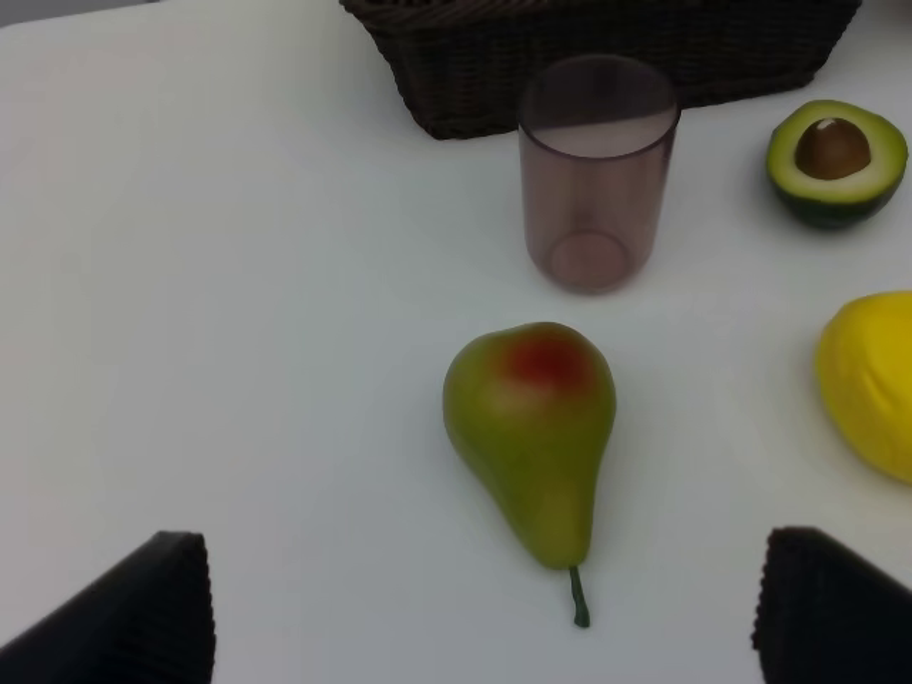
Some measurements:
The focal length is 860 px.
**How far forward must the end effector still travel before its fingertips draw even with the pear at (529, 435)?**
19.1 cm.

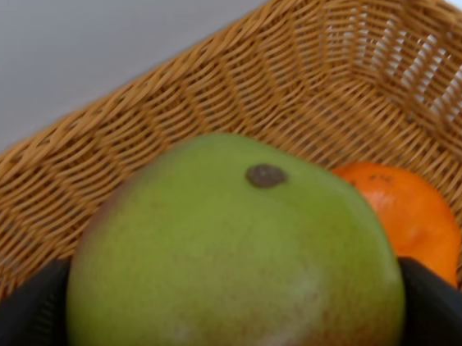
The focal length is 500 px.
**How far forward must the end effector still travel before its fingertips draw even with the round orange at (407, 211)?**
7.1 cm.

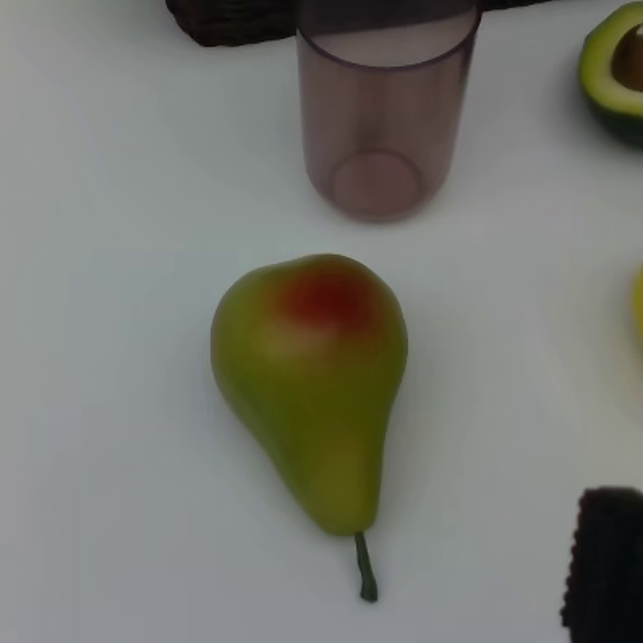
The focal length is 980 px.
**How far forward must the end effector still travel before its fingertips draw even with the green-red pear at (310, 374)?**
19.2 cm.

